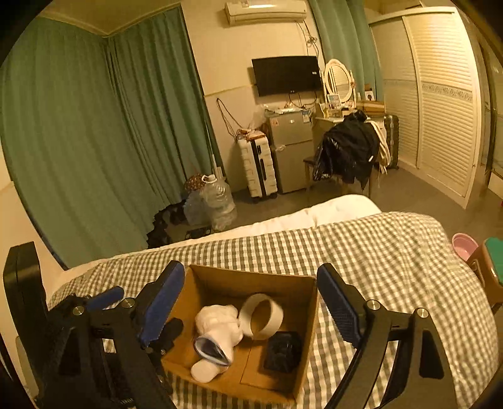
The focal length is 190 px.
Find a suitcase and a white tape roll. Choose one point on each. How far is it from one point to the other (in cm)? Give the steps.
Suitcase: pixel (255, 152), depth: about 163.8 cm
White tape roll: pixel (275, 321), depth: about 26.0 cm
Offset across the image: about 67.7 cm
Depth offset = 163.8 - 26.0 = 137.8 cm
Total distance = sqrt(offset across the image^2 + depth offset^2) = sqrt(67.7^2 + 137.8^2) = 153.5 cm
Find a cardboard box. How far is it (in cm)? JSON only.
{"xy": [208, 286], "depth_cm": 33.9}
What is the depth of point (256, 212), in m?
1.78
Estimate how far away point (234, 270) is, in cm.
28.5
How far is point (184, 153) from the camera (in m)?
2.05
